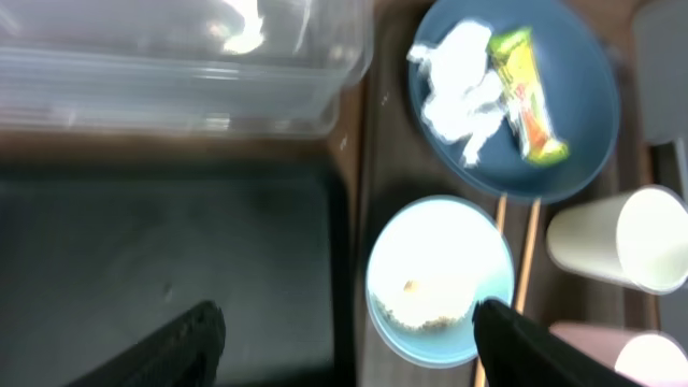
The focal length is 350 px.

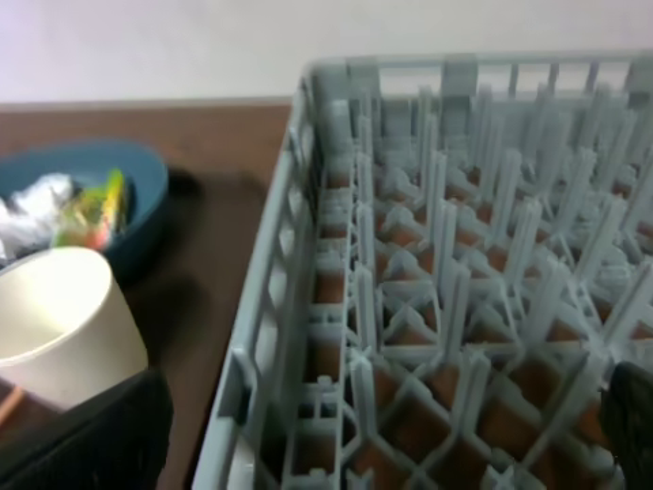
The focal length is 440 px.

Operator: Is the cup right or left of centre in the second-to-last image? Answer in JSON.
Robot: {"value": "right"}
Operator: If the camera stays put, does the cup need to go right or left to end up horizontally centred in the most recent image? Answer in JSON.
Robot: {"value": "right"}
